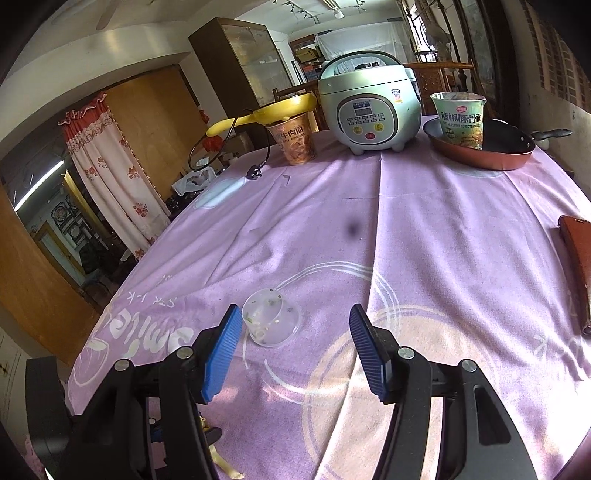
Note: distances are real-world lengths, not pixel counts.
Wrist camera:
The distance separating pixel (139, 146) and pixel (162, 92) is roughly 69 cm.
The 3D distance between pixel (166, 215) and pixel (119, 271) comes to 175 cm.
Along the camera's viewing axis, pixel (162, 92) is 155 cm out.
Of the two, pixel (119, 271) and pixel (139, 146), the farther is pixel (119, 271).
Pixel (429, 145) has a depth from the camera of 37 cm.
From the camera's viewpoint, the closer of pixel (446, 113) and pixel (166, 215) is pixel (446, 113).
